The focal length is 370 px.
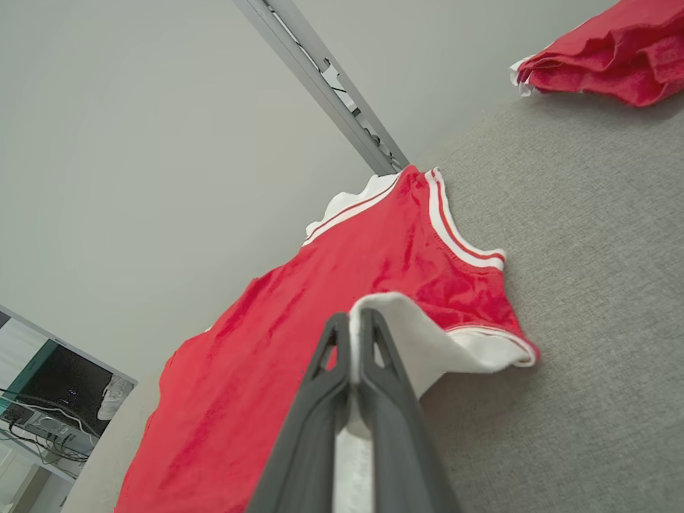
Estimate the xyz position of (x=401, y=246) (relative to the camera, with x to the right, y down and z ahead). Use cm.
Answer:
(4.6, -0.7, 28.1)

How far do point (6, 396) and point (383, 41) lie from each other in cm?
156.6

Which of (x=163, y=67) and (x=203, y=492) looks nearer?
(x=203, y=492)

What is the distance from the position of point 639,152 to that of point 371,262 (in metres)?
0.180

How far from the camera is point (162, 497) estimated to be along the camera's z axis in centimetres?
28.1

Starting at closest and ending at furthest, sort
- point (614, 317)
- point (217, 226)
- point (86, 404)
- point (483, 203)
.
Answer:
point (614, 317) < point (483, 203) < point (217, 226) < point (86, 404)

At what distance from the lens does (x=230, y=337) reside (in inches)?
15.89

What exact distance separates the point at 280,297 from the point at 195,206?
1.588 feet

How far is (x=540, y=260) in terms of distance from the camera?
0.192m

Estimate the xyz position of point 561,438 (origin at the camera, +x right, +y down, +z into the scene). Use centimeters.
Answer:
(8.6, 7.1, 13.7)

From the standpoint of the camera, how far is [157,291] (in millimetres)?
882

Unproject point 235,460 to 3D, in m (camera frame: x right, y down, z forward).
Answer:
(-0.074, 0.141, 0.248)

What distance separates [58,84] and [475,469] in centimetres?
83.2

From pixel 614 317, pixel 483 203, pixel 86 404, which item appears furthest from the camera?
pixel 86 404

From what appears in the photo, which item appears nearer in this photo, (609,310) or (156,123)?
(609,310)

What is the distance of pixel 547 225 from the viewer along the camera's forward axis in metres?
0.205

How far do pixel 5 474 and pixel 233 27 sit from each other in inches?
84.61

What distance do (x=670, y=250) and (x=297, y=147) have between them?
2.068 ft

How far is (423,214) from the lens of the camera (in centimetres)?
29.3

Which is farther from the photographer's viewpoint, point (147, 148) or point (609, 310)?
point (147, 148)

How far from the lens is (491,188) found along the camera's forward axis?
26.4 cm

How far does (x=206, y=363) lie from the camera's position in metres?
0.400

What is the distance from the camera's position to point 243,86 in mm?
643
